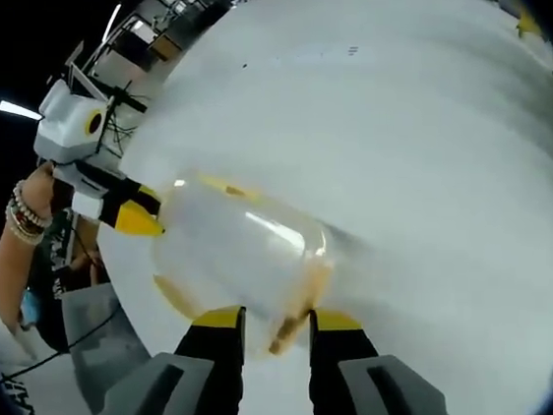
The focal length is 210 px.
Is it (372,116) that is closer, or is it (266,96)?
(372,116)

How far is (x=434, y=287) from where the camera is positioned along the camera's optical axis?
0.126m

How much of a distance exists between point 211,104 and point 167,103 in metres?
0.255

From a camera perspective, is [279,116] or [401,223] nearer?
[401,223]

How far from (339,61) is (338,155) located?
16.4cm

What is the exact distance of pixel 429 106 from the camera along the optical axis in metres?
0.162

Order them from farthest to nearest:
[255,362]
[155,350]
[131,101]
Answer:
1. [131,101]
2. [155,350]
3. [255,362]

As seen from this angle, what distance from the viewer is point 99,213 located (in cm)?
13.6

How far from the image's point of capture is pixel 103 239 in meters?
0.504

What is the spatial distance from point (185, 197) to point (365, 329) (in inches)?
8.47

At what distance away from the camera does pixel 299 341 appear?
16.6 cm

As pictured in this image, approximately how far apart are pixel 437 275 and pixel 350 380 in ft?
0.456

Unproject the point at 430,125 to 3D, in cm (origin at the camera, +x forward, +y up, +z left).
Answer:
(15.9, 8.7, -15.8)

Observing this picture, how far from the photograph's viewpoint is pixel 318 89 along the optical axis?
23.8 cm

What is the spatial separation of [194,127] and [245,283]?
1.015 ft

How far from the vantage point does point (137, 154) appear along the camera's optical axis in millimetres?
491

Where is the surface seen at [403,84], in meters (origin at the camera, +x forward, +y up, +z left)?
(0.182, 0.149, -0.152)

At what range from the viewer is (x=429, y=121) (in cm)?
16.0

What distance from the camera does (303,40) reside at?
0.288 meters

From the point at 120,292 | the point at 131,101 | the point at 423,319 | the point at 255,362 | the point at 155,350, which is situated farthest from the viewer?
the point at 131,101

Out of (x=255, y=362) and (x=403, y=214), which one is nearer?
(x=403, y=214)

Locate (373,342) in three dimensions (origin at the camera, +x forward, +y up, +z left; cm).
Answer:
(13.6, -11.4, -8.4)

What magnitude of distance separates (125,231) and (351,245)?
20.1cm
